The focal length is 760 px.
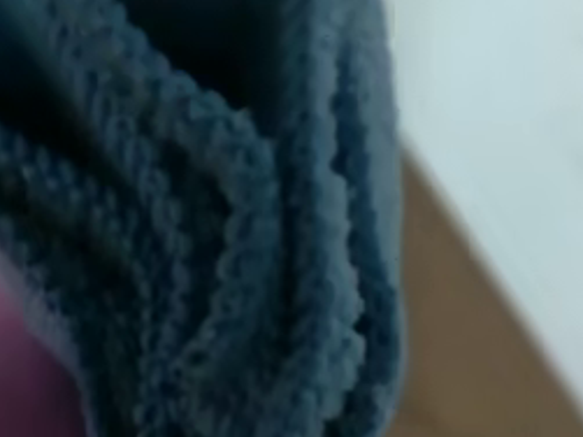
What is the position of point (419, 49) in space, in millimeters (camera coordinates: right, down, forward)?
(52, -69, 315)

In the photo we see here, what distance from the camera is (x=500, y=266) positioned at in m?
0.34

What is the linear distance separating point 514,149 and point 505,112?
17 millimetres

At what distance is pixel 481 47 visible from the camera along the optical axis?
305 millimetres

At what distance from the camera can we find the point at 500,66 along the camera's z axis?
30.7 centimetres

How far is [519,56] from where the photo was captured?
303mm

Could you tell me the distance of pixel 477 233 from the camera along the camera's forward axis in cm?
34.0

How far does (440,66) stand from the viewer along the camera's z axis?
1.035 feet

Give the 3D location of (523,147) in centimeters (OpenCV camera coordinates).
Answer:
(9.7, -3.0, 32.3)

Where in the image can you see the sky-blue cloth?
(177, 212)

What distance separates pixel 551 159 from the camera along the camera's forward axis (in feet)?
1.05

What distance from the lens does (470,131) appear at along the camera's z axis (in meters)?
0.33
